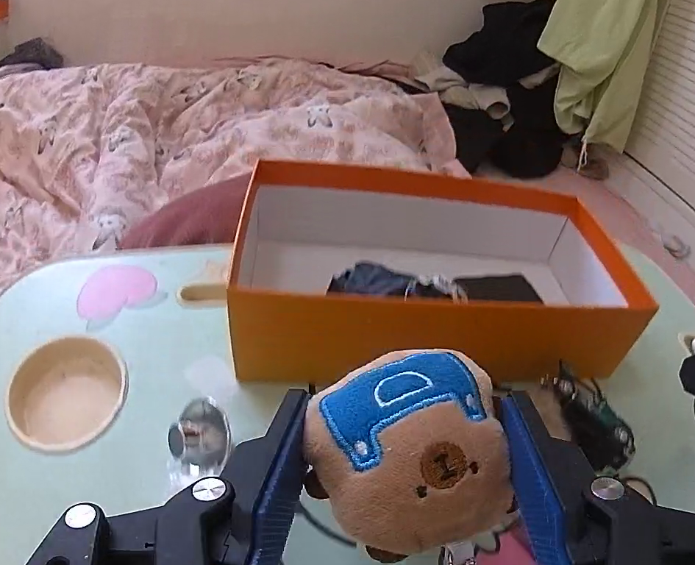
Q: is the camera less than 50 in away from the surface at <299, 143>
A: Yep
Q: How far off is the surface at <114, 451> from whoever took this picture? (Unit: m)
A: 0.193 m
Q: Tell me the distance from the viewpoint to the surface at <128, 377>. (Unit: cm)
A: 22.7 cm
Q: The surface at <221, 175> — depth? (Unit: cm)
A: 66.1 cm
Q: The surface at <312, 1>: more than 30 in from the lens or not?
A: Yep
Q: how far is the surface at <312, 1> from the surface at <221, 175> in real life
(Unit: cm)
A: 90.3 cm
